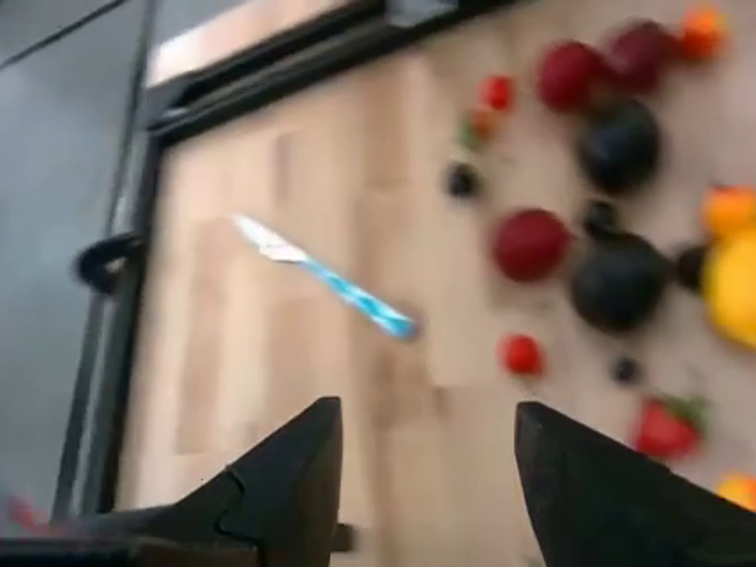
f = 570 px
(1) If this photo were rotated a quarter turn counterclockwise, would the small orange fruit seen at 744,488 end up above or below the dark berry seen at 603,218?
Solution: above
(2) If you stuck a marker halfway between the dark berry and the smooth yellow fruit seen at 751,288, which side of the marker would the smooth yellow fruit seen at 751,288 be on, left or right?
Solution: right
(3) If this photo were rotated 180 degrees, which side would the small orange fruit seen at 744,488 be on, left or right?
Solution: left
